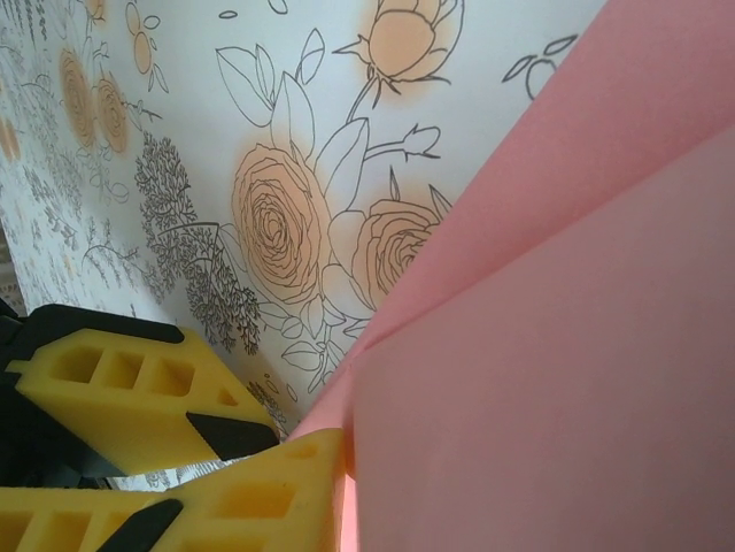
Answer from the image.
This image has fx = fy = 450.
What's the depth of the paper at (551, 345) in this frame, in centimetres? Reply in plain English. Roughly 5.8 centimetres from the viewpoint.
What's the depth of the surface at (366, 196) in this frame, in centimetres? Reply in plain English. Roughly 8.5 centimetres from the viewpoint.
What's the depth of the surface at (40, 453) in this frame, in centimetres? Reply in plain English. Roughly 13.4 centimetres from the viewpoint.
